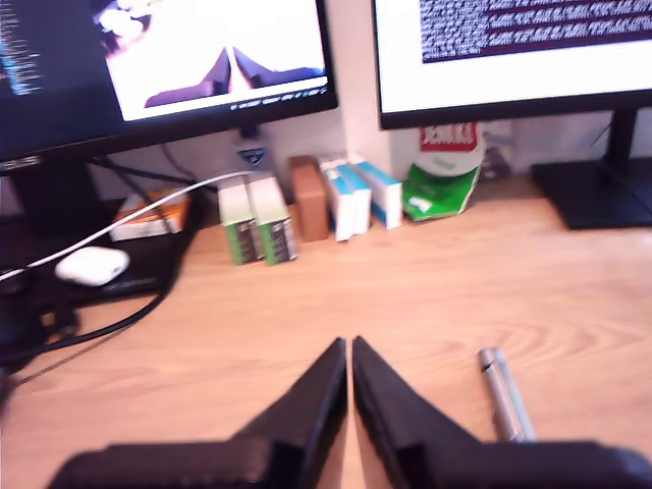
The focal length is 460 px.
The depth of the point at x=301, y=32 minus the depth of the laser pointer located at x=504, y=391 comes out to nine inches.
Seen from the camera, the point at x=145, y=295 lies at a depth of eighteen inches.
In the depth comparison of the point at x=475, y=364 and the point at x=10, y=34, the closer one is the point at x=475, y=364.
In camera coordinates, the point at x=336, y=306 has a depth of sixteen inches.
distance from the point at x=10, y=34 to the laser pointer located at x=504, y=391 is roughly twenty inches
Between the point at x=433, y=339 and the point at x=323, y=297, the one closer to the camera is the point at x=433, y=339.
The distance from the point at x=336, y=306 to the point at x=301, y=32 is twelve inches.
